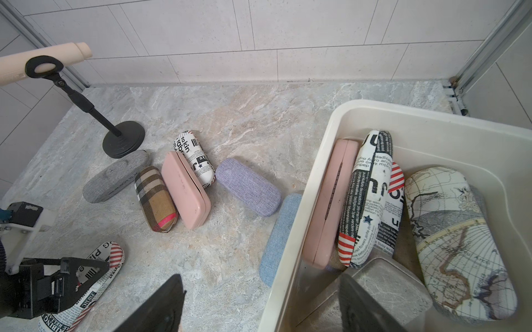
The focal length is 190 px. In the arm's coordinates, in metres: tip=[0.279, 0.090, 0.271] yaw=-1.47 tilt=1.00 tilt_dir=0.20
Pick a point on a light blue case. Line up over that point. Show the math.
Light blue case: at (270, 261)
Where the gripper would land: (272, 287)
Error right in the picture ≈ -0.014 m
Error up in the picture ≈ 0.040 m
Picture right, in the arm's axes = (cos(yaw), sin(yaw)) = (cos(-1.47), sin(-1.47)) = (0.101, -0.995)
Picture up, in the arm's axes = (-sin(yaw), cos(yaw)) = (0.995, 0.101)
Move = error right * picture right + error up * picture up = -0.014 * (0.101, -0.995) + 0.040 * (0.995, 0.101) = (0.038, 0.018) m
Goal = tip + move = (0.279, 0.090) + (0.038, 0.018) = (0.317, 0.108) m
Length of the move = sqrt(0.038^2 + 0.018^2) = 0.042 m
Lined up already (within 0.02 m)? 0.042 >= 0.02, so no
